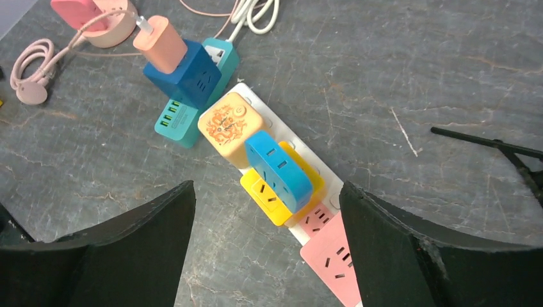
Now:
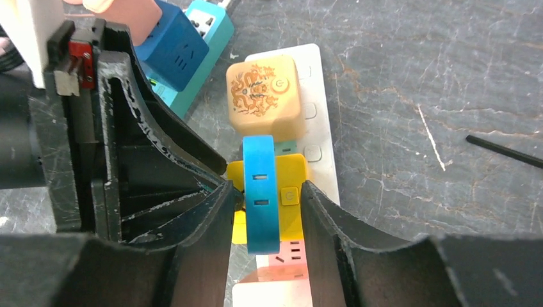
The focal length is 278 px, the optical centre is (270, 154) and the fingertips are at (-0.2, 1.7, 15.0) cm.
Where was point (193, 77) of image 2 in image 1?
[209, 97]
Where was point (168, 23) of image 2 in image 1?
[192, 55]
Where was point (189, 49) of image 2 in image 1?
[207, 75]
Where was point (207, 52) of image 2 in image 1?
[220, 77]
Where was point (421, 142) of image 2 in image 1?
[396, 136]
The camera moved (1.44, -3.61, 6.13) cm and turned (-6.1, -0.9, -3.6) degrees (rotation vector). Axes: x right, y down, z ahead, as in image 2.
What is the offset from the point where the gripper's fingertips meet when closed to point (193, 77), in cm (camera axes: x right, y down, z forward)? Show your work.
In image 1: (209, 97)
Lens distortion: small
Corrected for the turn = (209, 97) rotated by (6.1, 0.9, 3.6) degrees = (217, 62)
Parallax in x = 217 - 193 = 24 px
Pixels from centre = 217 - 270 = -53 px
Depth = (focal length · move right - pixels from centre · move ahead) / parallax = (278 · 1.44 - (-53) · 6.13) / 24 = (400.32 - (-324.89)) / 24 = 725.21 / 24 = 30.2 cm
Right of the camera = (x - centre x) · depth / focal length = (193 - 270) · 30.2 / 278 = -8.4 cm
Down from the camera = (y - centre y) · depth / focal length = (77 - 154) · 30.2 / 278 = -8.4 cm
From the fingertips = (right, down, depth) - fingertips = (-8.4, -8.4, 30.2) - (-0.2, 1.7, 15.0) = (-8.2, -10.1, 15.2) cm
Would closing now pinch that exact spot? no
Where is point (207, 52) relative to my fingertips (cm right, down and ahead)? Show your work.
In image 1: (220, 77)
Lens distortion: small
Corrected for the turn = (220, 77) rotated by (6.1, 0.9, 3.6) degrees = (229, 41)
Parallax in x = 229 - 207 = 22 px
Pixels from centre = 229 - 270 = -41 px
Depth = (focal length · move right - pixels from centre · move ahead) / parallax = (278 · 1.44 - (-41) · 6.13) / 22 = (400.32 - (-251.33)) / 22 = 651.65 / 22 = 29.6 cm
Right of the camera = (x - centre x) · depth / focal length = (207 - 270) · 29.6 / 278 = -6.7 cm
Down from the camera = (y - centre y) · depth / focal length = (52 - 154) · 29.6 / 278 = -10.9 cm
From the fingertips = (right, down, depth) - fingertips = (-6.7, -10.9, 29.6) - (-0.2, 1.7, 15.0) = (-6.5, -12.6, 14.6) cm
Would closing now pinch that exact spot? no
